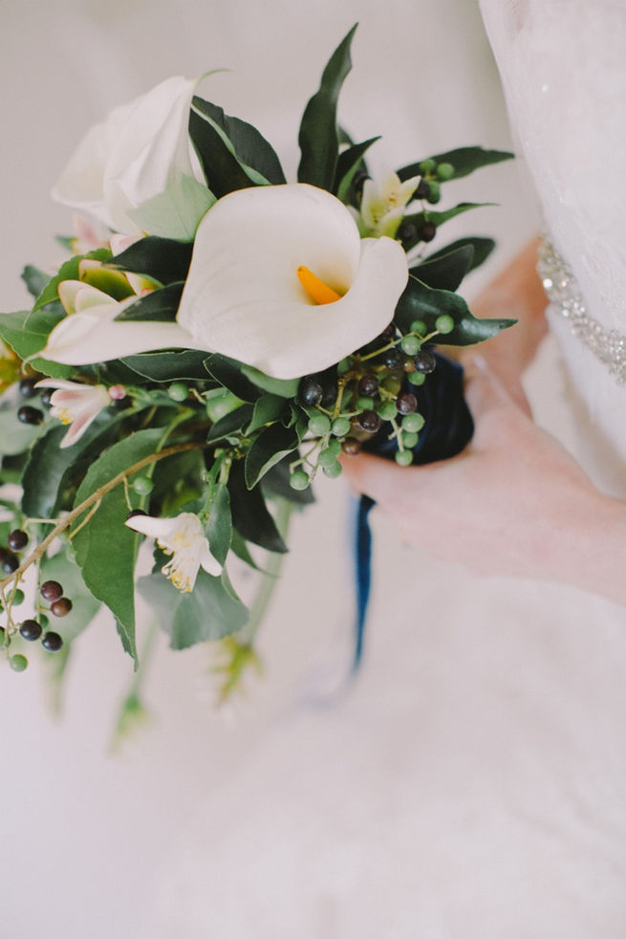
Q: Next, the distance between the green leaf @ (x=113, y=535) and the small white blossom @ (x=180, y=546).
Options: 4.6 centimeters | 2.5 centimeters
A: 4.6 centimeters
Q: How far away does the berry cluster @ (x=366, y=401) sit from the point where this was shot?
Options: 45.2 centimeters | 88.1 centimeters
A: 45.2 centimeters
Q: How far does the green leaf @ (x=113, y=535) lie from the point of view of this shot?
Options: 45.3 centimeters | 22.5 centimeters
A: 45.3 centimeters
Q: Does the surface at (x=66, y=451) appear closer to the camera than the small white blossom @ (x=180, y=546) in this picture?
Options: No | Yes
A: No
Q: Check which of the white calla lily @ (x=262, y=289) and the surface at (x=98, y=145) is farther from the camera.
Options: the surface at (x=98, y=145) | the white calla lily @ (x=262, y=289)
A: the surface at (x=98, y=145)
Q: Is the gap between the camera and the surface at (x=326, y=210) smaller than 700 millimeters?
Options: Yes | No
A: Yes
